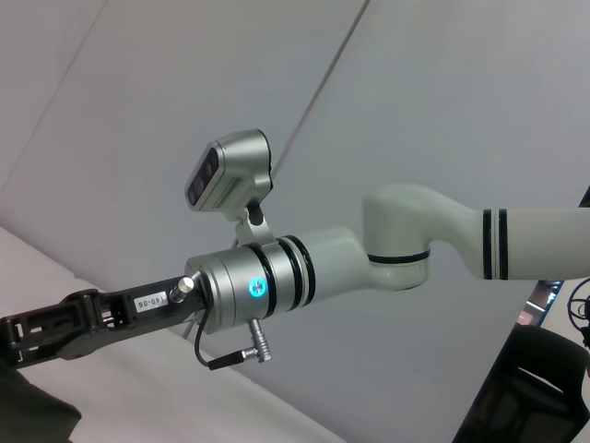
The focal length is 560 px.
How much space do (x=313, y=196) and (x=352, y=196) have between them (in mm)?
57

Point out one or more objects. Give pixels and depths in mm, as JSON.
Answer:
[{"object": "shirt", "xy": [23, 416], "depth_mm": 382}]

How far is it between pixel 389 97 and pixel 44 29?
576 mm

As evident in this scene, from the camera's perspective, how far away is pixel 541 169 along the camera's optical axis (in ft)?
2.626

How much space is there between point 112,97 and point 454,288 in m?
0.605

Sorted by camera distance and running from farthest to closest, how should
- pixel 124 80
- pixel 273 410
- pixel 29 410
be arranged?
1. pixel 124 80
2. pixel 273 410
3. pixel 29 410

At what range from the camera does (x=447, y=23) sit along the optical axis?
0.839 m

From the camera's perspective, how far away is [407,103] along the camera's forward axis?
0.830 meters

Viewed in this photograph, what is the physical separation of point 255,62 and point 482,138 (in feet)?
1.174

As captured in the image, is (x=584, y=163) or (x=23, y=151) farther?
(x=23, y=151)

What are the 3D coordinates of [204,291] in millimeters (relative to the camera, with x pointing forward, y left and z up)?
(437, 66, -51)

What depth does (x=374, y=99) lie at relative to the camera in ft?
2.746

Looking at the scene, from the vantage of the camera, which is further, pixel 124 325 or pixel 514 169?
pixel 514 169

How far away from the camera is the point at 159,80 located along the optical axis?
89.4 cm

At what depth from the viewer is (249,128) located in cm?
86.1

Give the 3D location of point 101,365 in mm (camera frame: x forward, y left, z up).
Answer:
(575, 190, -143)

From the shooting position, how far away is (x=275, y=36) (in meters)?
0.870

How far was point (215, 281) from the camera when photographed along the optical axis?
434 millimetres
